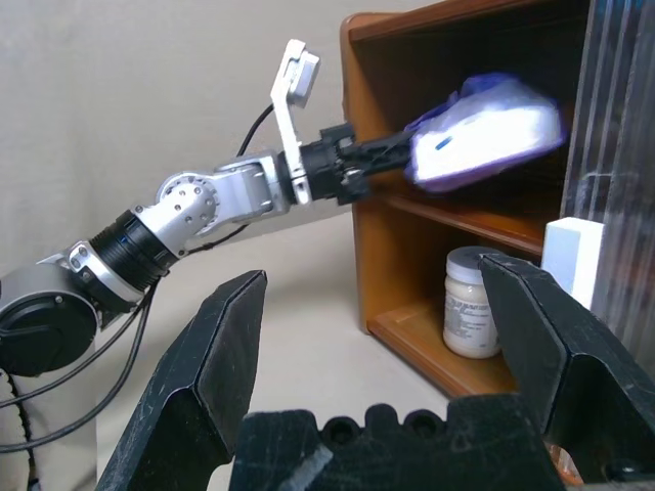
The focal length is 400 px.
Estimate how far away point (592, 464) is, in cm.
6.7
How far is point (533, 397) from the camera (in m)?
0.076
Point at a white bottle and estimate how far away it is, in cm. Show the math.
Position in the image: (469, 327)
Edges: (470, 246), (471, 357)
Span in pixels = sqrt((471 - 470)^2 + (357 - 246)^2) = 111 px
Physical span: about 10.8 cm
Distance from the camera = focal length * physical span / span in pixels = 400 * 10.8 / 111 = 38.9 cm
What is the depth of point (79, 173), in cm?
77.8
